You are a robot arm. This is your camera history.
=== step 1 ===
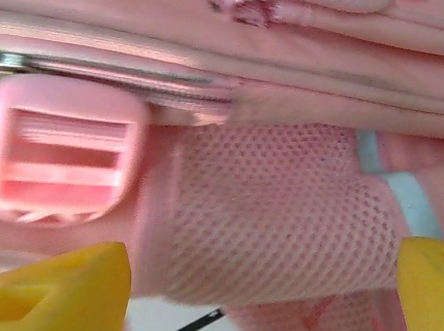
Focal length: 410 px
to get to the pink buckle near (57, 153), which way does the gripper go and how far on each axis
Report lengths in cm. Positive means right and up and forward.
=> [-4.9, 2.0, 1.4]
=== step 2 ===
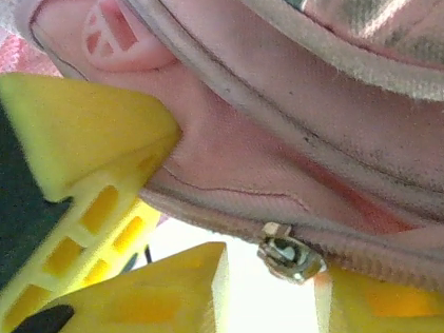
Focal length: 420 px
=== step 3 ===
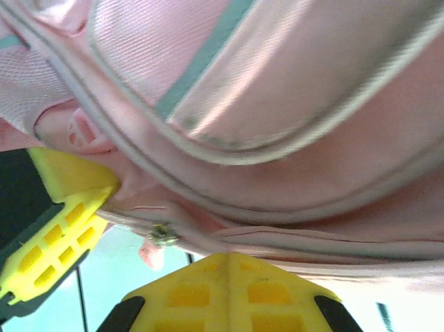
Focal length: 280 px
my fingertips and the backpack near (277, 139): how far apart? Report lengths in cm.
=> 5.0
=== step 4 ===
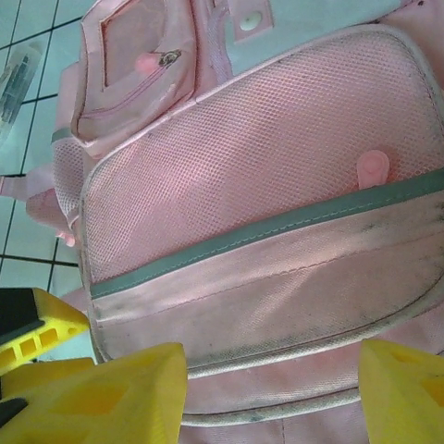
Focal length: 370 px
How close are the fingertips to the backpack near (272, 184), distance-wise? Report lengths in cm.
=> 10.4
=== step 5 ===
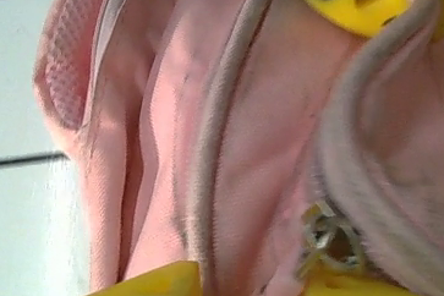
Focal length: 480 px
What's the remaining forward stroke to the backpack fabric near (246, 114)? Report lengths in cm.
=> 3.2
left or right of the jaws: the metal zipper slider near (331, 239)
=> right
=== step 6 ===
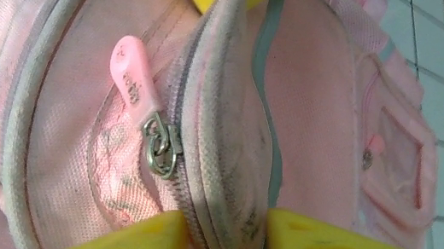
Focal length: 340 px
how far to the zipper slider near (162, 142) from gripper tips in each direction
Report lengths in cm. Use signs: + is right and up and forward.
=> [-1.6, 2.4, 0.7]
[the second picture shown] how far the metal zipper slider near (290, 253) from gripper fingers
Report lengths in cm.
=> 1.9
